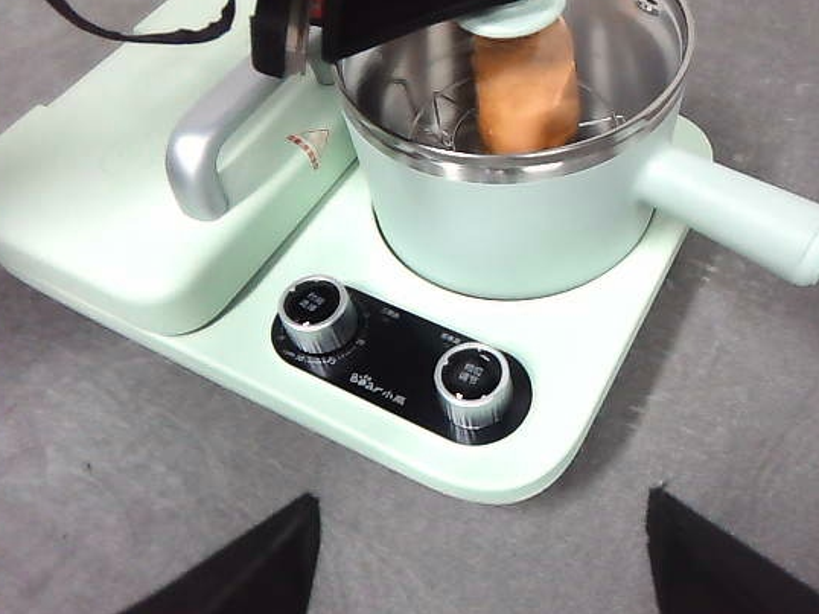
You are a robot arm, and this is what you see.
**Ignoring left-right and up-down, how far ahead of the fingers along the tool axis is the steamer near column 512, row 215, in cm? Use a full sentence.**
Depth-wise, along the approach, the steamer near column 512, row 215 lies in front of the fingers by 18.5 cm.

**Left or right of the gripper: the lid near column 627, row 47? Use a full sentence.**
Relative to the end effector, the lid near column 627, row 47 falls on the right.

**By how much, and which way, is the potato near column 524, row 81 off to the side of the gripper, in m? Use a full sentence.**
I need to move sideways to line up with the potato near column 524, row 81, and the move is 0.019 m right.

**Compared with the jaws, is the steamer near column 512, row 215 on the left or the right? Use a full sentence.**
Relative to my fingers, the steamer near column 512, row 215 is on my right.

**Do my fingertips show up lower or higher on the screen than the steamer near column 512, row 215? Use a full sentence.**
In the image, the fingertips appear lower than the steamer near column 512, row 215.

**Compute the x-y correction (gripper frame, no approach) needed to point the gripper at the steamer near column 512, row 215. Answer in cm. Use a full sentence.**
The sideways and vertical offset from the gripper's axis to the steamer near column 512, row 215 is 1.3 cm right and 2.1 cm up.

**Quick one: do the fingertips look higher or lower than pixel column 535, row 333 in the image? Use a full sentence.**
In the image, the fingertips appear lower than pixel column 535, row 333.

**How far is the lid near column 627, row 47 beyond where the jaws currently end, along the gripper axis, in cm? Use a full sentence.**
Looking down the gripper's axis, the fingertips are behind the lid near column 627, row 47 by 26.4 cm.

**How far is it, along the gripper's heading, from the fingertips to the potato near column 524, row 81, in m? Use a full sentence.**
Looking down the gripper's axis, the fingertips are behind the potato near column 524, row 81 by 0.216 m.

